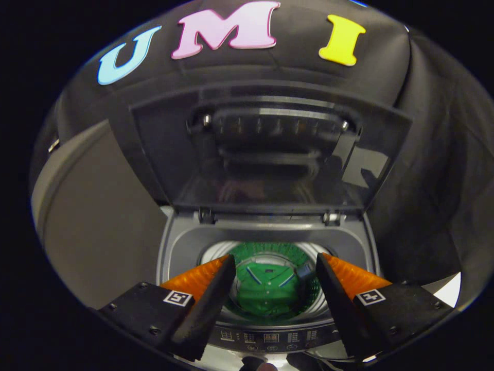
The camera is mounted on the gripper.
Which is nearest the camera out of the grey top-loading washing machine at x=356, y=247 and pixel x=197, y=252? The grey top-loading washing machine at x=356, y=247.
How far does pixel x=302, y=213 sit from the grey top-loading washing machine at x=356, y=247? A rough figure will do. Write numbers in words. One hundred thirty millimetres.
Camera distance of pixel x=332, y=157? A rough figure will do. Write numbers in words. Two hundred three millimetres.
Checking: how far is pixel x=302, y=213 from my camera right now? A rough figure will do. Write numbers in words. Two hundred eighty-three millimetres.
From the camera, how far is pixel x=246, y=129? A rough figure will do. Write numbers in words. One hundred eighty-six millimetres.
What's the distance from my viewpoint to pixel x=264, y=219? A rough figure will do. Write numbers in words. Two hundred ninety millimetres.
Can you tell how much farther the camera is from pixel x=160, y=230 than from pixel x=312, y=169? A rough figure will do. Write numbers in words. Eighty-one millimetres.
